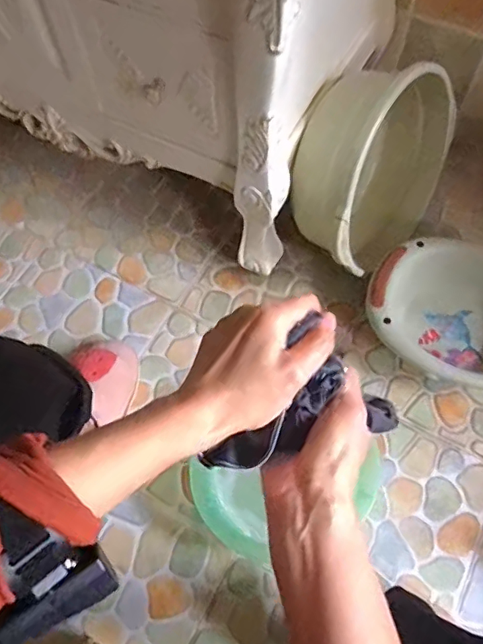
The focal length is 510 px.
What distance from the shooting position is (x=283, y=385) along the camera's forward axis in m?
0.32

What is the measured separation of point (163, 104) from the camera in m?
0.71

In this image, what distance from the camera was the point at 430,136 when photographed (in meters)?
0.91

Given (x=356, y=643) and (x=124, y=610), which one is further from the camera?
(x=124, y=610)

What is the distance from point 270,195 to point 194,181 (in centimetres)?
35.5

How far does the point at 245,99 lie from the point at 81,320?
0.49m

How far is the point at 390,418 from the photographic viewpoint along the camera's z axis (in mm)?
367

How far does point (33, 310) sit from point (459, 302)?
0.74m

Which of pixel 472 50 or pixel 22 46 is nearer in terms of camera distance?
pixel 22 46

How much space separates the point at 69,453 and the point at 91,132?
2.266 feet

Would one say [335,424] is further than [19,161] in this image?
No

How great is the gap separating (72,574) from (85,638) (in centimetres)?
47.2

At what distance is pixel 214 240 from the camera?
97.1 centimetres

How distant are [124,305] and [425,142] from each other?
61.3cm

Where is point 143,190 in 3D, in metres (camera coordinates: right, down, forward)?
(-0.198, -0.266, 1.037)

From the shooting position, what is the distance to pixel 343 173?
713 mm

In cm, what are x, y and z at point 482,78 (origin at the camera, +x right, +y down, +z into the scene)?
(43.6, -44.0, 92.6)

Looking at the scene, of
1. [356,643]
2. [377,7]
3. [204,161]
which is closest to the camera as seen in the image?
[356,643]

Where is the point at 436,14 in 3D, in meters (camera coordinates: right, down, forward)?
(0.341, -0.537, 0.893)

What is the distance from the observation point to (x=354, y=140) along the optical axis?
69.9 cm

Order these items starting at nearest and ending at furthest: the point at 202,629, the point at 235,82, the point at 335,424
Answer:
the point at 335,424 → the point at 235,82 → the point at 202,629

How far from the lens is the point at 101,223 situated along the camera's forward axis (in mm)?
1002

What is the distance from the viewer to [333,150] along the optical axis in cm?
73.0
